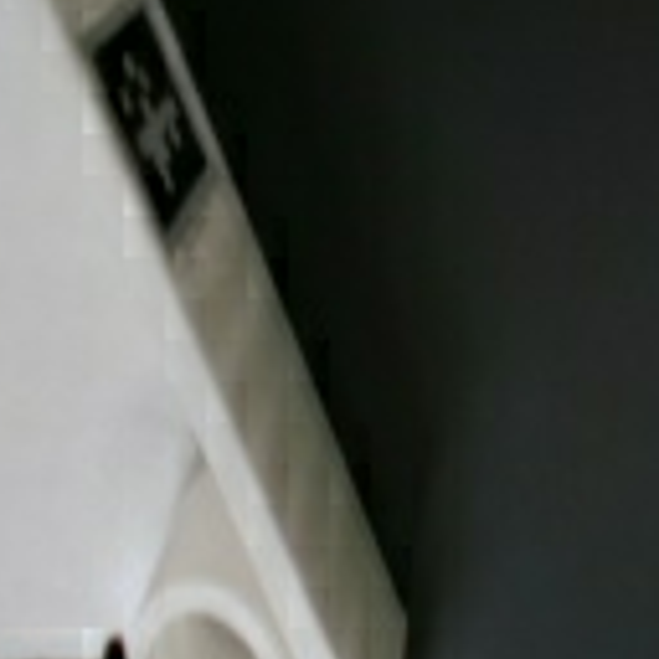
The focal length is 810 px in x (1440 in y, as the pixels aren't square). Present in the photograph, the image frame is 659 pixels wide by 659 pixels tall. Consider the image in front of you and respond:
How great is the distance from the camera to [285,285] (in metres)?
0.166

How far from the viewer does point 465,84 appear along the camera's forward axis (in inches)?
5.87

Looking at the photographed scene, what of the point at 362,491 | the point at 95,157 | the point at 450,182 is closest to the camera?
the point at 95,157

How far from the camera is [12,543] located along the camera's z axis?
190 millimetres

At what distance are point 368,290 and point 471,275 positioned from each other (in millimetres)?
21

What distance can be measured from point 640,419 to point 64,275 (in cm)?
11.7

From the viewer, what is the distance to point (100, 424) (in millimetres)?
177

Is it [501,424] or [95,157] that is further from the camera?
[501,424]

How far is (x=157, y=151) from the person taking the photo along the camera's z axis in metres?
0.141

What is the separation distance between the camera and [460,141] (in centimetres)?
15.2

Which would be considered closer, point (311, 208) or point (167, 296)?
point (167, 296)

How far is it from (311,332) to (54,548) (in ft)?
0.215

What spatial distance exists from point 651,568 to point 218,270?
0.316 feet

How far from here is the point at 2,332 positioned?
6.90 inches

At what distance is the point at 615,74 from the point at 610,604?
0.219 feet

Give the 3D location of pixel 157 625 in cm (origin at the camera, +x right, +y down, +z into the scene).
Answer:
(-3.1, 3.1, 15.5)

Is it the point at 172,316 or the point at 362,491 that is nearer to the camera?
the point at 172,316

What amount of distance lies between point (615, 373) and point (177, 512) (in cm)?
8.9

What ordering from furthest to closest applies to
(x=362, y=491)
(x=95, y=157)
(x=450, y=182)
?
(x=362, y=491) → (x=450, y=182) → (x=95, y=157)

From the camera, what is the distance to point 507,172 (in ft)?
0.498

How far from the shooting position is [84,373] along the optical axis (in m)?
0.174

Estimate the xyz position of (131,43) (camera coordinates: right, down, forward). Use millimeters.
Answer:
(-33, -27, 143)

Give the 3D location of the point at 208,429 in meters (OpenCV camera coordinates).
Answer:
(-0.020, 0.009, 0.140)
